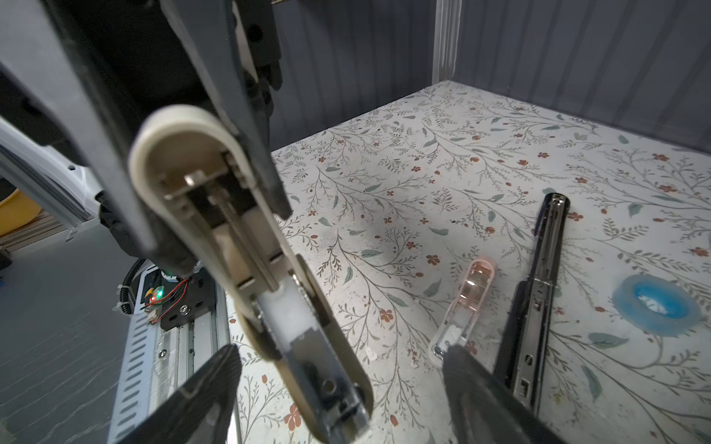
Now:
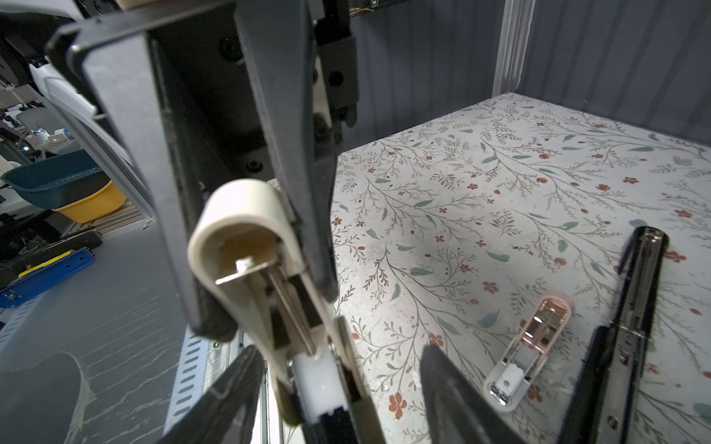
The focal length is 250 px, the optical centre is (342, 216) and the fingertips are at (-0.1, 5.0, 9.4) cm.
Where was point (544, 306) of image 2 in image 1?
[474, 269]
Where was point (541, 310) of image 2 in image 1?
[472, 273]
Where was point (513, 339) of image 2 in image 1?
[451, 303]
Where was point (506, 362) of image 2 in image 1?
[447, 324]
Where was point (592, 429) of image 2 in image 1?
[514, 368]
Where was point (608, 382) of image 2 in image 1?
[525, 327]
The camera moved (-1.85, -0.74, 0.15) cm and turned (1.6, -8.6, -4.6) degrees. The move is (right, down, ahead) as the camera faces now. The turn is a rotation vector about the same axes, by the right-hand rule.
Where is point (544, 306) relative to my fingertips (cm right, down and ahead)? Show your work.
In image 1: (474, 269)
Lens distortion: small
With the camera's turn undone = (474, 269) rotated by (-1.6, 8.6, 4.6) degrees = (522, 295)
Shift in x = 522 - 544 = -22 px
Pixels from centre = 522 - 342 = 180 px
Depth = (focal length × move right - pixels from centre × move ahead) / shift = (250 × (-1.85) - 180 × 0.15) / (-22) = (-462.5 - 27) / (-22) = -489.5 / (-22) = 22.2 cm
Right of the camera ≈ 18.1 cm
Down from the camera ≈ 7.5 cm
Offset = (right, down, depth) - fingertips = (18.1, 7.5, 22.2) - (-0.1, 5.0, 9.4) = (18.2, 2.5, 12.8) cm
Would the fingertips close on that exact spot? no
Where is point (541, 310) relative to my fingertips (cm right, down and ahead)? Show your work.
In image 1: (472, 273)
Lens distortion: small
With the camera's turn undone = (472, 273) rotated by (-1.6, 8.6, 4.6) degrees = (519, 299)
Shift in x = 519 - 541 = -22 px
Pixels from centre = 519 - 342 = 177 px
Depth = (focal length × move right - pixels from centre × move ahead) / shift = (250 × (-1.85) - 177 × 0.15) / (-22) = (-462.5 - 26.55) / (-22) = -489.05 / (-22) = 22.2 cm
Right of the camera ≈ 17.8 cm
Down from the camera ≈ 7.9 cm
Offset = (right, down, depth) - fingertips = (17.8, 7.9, 22.2) - (-0.1, 5.0, 9.4) = (17.9, 2.9, 12.8) cm
Would the fingertips close on that exact spot? no
